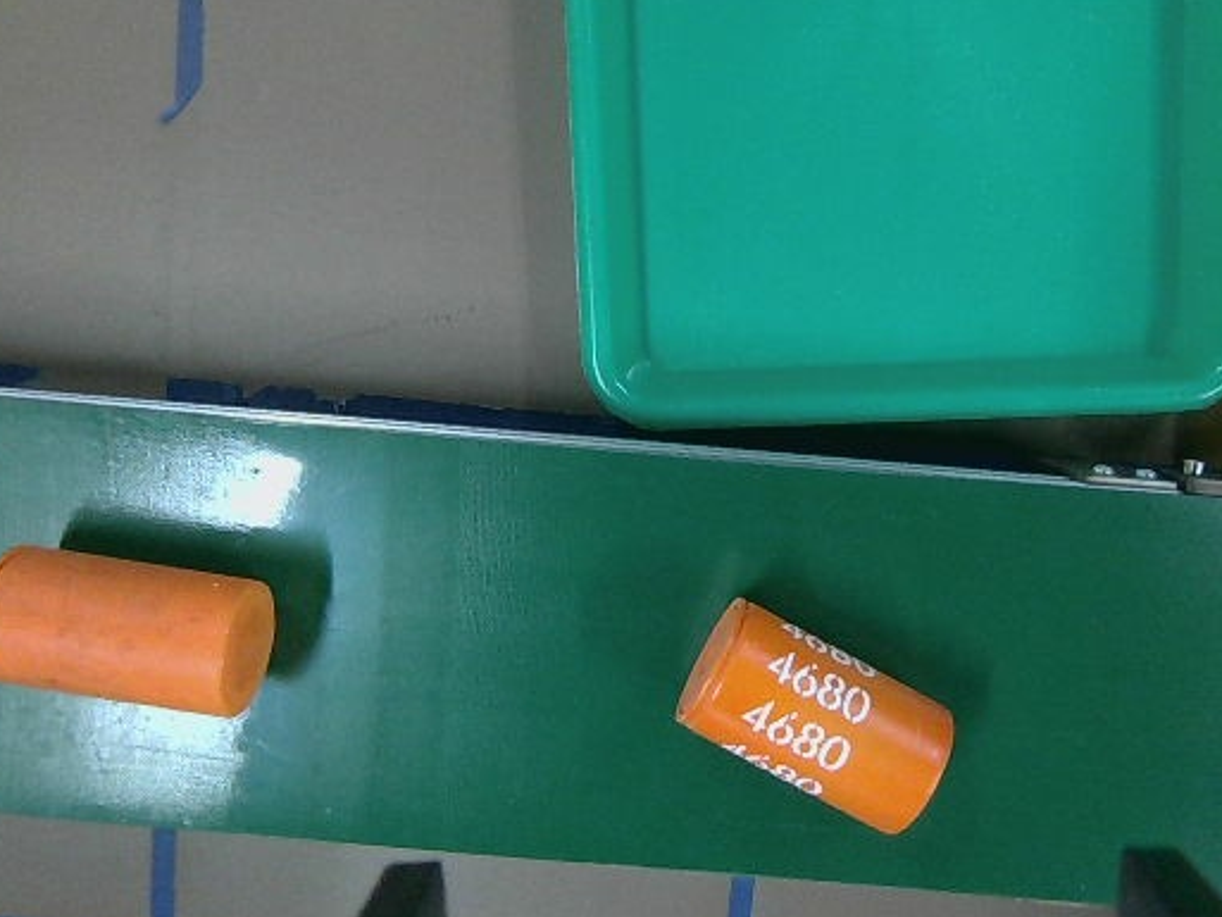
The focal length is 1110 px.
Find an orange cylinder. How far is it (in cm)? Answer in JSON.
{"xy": [65, 622], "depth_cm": 35.6}
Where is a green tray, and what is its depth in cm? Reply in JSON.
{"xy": [918, 160], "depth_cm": 42.2}
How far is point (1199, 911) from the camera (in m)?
0.126
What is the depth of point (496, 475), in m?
0.376
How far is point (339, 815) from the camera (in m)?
0.395
